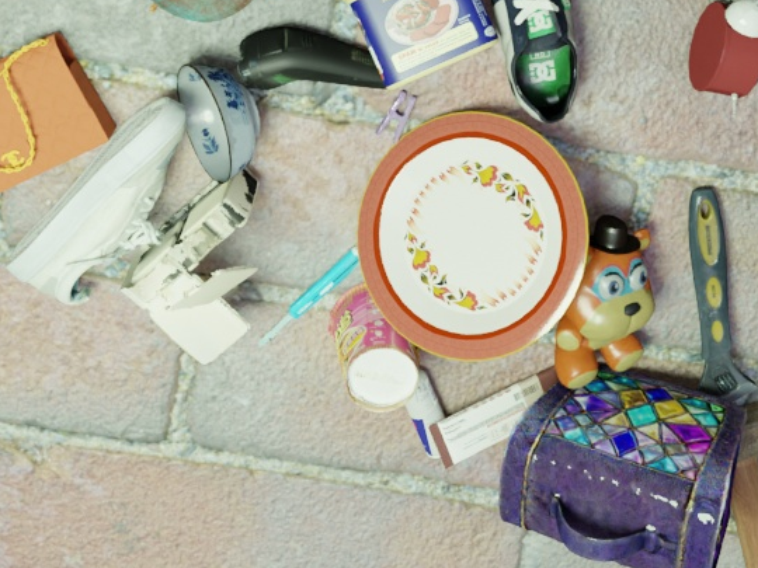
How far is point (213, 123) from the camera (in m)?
1.141
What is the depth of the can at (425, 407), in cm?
132.0
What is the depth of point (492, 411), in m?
1.317
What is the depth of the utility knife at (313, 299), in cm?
127.7
